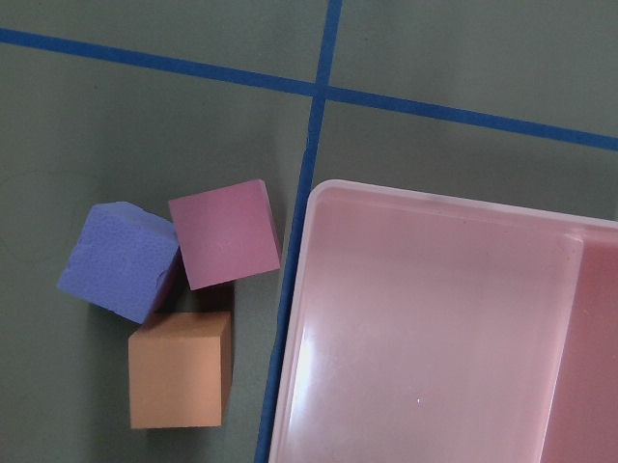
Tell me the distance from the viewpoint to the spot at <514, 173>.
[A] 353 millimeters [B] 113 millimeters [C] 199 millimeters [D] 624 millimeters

A

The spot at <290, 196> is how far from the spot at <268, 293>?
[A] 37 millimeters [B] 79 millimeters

B

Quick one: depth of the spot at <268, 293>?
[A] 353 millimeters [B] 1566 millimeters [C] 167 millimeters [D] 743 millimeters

A

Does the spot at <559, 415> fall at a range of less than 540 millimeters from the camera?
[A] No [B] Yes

B

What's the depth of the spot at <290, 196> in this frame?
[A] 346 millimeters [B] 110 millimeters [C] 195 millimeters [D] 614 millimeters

A

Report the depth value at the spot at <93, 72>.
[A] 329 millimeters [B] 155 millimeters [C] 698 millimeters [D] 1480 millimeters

A

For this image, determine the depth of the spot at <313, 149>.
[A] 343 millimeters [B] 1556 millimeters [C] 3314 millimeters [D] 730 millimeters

A

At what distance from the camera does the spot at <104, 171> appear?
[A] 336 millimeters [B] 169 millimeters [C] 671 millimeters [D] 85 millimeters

A

